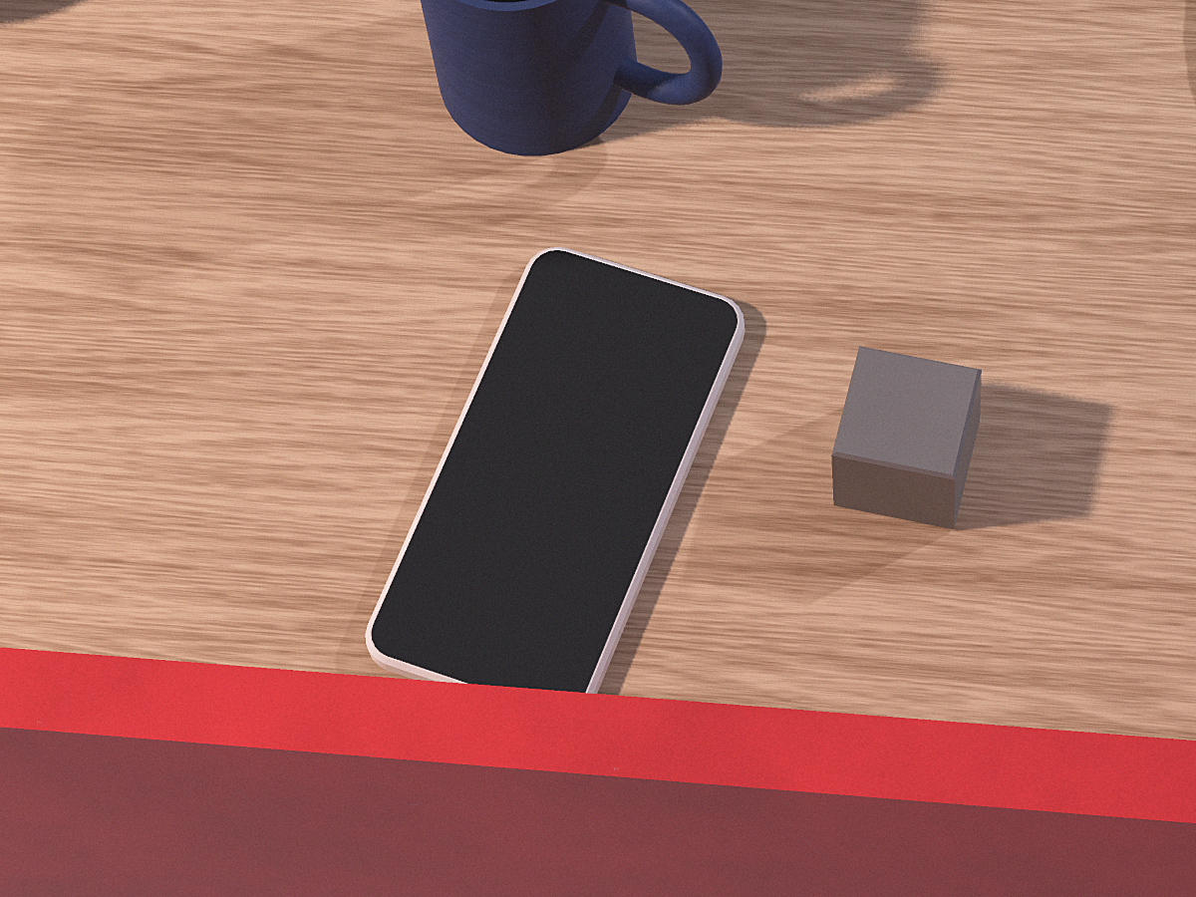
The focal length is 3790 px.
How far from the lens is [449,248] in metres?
1.208

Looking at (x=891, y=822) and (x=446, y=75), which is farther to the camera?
(x=446, y=75)

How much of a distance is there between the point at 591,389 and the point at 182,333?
0.440ft

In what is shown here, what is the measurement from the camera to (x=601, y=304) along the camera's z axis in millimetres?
1186

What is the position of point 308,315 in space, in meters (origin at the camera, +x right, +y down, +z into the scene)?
(-0.092, -0.042, 1.201)

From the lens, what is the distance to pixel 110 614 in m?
1.162

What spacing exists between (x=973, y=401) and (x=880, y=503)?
44mm

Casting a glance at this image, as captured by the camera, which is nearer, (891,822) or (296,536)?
(891,822)

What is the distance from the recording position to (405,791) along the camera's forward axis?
0.898 m

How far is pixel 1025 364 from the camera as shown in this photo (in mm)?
1175

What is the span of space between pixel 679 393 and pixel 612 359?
0.079 feet

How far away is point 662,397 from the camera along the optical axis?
1.170 meters

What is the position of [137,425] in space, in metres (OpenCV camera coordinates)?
(-0.145, -0.007, 1.189)

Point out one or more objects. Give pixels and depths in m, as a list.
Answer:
- phone (557,478): 1.161 m
- block (906,437): 1.126 m

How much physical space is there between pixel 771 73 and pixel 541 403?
0.464ft

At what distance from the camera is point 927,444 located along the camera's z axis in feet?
3.689

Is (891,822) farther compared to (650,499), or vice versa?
(650,499)

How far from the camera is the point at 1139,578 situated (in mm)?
1141
